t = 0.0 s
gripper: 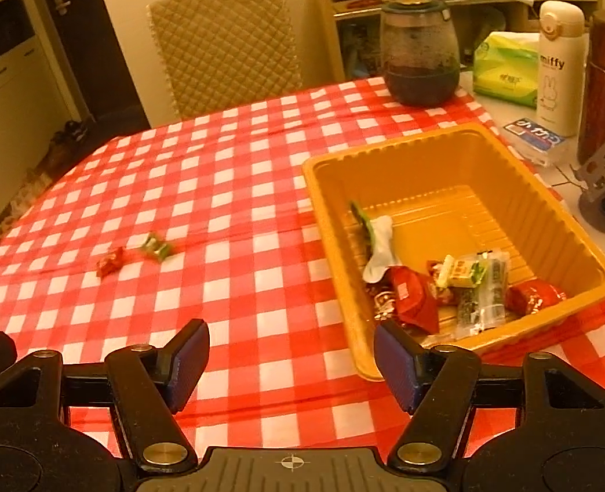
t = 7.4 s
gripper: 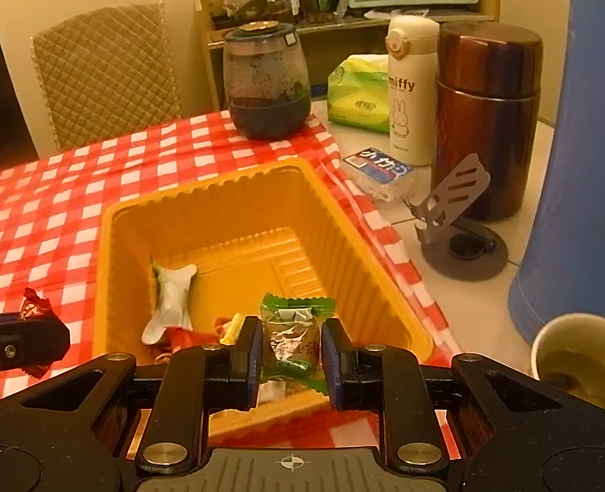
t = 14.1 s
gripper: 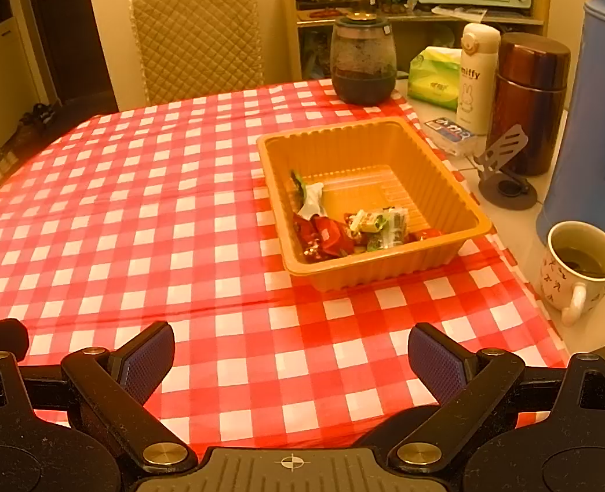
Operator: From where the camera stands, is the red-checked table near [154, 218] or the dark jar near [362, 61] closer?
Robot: The red-checked table
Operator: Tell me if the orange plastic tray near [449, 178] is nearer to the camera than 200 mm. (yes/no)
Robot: No
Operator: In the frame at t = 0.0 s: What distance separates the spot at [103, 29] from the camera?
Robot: 2643 mm
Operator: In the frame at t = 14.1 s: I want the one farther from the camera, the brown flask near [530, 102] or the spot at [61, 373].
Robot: The brown flask near [530, 102]
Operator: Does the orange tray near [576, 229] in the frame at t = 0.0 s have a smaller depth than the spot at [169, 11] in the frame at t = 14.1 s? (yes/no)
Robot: Yes
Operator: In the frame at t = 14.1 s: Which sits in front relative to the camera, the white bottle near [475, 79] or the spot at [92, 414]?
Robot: The spot at [92, 414]
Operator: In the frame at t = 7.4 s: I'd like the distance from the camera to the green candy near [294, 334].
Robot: 137 mm
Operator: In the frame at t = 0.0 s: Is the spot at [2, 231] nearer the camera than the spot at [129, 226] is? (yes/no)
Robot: No
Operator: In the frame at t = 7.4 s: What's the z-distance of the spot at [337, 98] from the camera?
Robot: 625 mm
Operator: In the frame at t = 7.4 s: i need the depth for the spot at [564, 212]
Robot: 255 mm
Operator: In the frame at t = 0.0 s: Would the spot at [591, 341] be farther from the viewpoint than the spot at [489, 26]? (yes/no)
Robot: No
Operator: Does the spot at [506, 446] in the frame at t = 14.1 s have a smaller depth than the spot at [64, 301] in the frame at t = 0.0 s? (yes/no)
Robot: Yes
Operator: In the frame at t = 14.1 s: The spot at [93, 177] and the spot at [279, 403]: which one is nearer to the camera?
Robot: The spot at [279, 403]
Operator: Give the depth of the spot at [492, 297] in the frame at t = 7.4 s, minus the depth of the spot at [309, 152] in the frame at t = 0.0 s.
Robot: -236 mm
